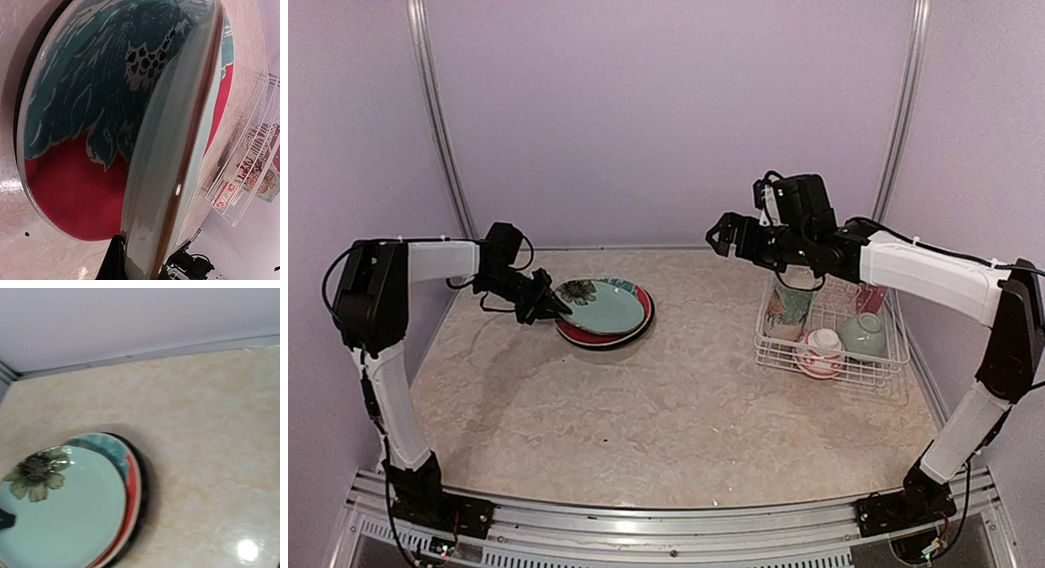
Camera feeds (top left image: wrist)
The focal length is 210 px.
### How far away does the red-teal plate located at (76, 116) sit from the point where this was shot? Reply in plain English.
From where the picture was taken, the red-teal plate located at (76, 116) is about 3.9 in away.

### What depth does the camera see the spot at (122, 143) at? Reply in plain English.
From the viewpoint of this photo, the spot at (122, 143) is 5.4 in away.

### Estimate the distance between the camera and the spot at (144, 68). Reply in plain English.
In camera coordinates, the spot at (144, 68) has a depth of 4.8 in.

